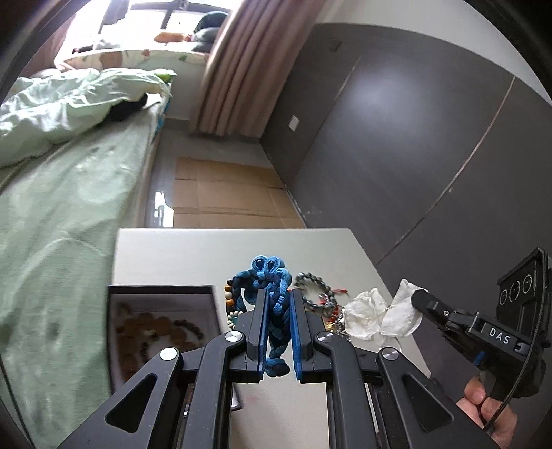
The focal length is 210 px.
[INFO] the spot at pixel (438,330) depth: 50 centimeters
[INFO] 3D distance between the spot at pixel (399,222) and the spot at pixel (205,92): 138 centimeters
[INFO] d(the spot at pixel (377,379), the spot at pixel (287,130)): 145 centimeters
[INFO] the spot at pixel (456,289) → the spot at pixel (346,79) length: 105 centimeters
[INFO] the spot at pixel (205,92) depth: 112 centimeters
